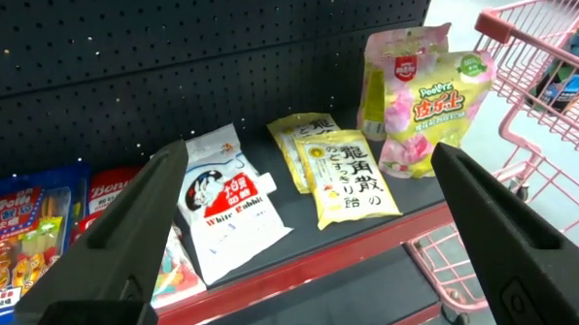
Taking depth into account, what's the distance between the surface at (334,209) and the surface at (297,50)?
around 0.286 m
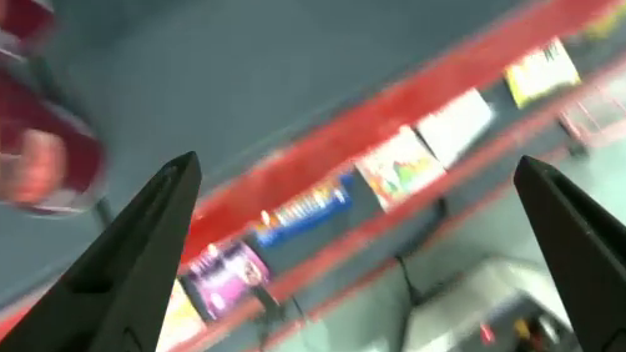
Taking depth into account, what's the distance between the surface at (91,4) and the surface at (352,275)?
around 0.834 m
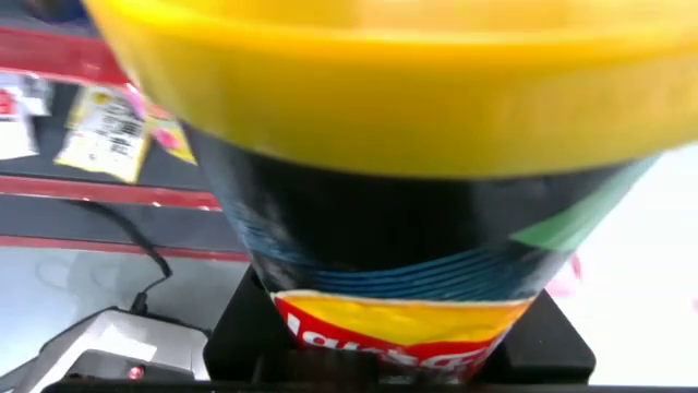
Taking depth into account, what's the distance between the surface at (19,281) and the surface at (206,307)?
around 0.505 m
